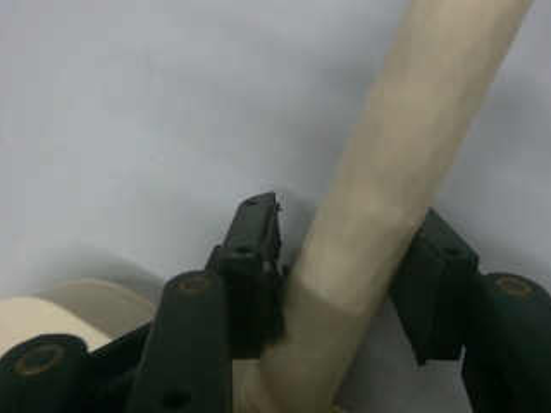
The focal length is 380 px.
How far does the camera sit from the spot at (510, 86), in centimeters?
11.7 centimeters.
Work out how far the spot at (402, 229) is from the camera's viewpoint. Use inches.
3.0 inches.
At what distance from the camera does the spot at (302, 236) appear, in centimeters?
10.4 centimeters.
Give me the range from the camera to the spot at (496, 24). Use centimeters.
6.8 centimeters.
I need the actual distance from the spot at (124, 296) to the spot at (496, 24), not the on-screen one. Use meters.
0.112 meters.
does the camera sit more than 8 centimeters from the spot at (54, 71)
Yes.
